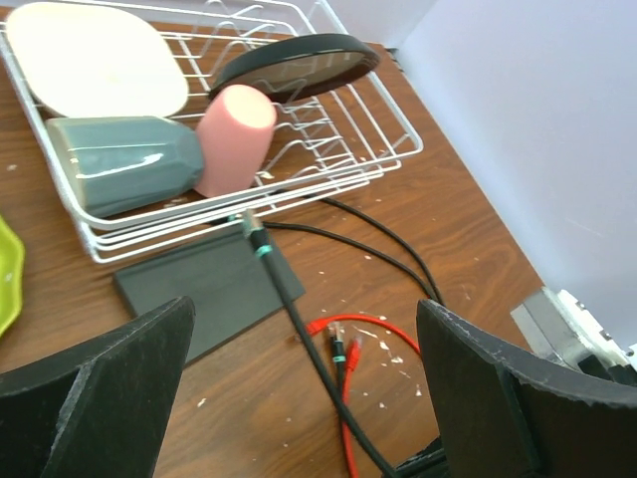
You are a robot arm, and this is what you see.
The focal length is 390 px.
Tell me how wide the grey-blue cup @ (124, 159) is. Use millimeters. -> Approximately 77 millimeters.
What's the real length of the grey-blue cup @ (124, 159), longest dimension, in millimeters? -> 110 millimeters.
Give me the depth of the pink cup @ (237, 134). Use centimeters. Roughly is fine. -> I'd say 35 centimeters.
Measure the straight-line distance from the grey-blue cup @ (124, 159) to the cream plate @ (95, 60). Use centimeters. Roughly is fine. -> My estimate is 18 centimeters.
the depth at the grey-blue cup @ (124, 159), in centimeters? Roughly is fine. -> 31 centimeters or so.
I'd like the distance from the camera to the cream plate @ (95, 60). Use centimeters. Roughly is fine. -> Estimated at 40 centimeters.
